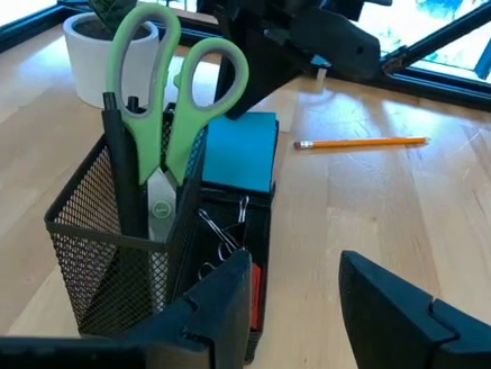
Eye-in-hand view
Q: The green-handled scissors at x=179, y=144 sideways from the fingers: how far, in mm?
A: It's 53 mm left.
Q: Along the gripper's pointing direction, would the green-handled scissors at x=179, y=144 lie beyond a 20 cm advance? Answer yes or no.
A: No
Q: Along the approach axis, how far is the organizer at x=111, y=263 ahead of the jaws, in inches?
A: 2 in from the fingertips.
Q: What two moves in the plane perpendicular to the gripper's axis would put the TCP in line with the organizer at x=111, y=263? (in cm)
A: Move 8 cm left and 3 cm down.
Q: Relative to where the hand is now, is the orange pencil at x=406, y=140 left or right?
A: Should be right.
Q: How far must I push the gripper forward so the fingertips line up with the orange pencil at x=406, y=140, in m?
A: The orange pencil at x=406, y=140: 0.36 m.
